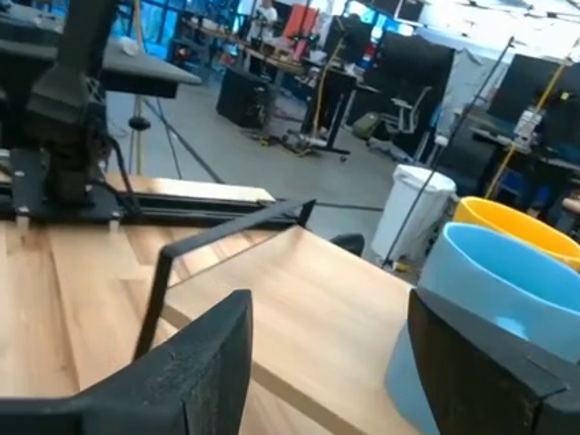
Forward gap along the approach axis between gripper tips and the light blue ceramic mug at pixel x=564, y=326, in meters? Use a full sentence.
Measured along the approach axis, the fingertips are short of the light blue ceramic mug at pixel x=564, y=326 by 0.063 meters.
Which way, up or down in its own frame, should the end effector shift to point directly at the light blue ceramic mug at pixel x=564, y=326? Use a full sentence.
To aim directly at the light blue ceramic mug at pixel x=564, y=326, the end effector must shift, in its own frame, down.
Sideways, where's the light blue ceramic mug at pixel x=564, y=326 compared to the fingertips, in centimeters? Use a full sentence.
Measured left/right from the fingertips, the light blue ceramic mug at pixel x=564, y=326 sits 10.4 centimeters right.
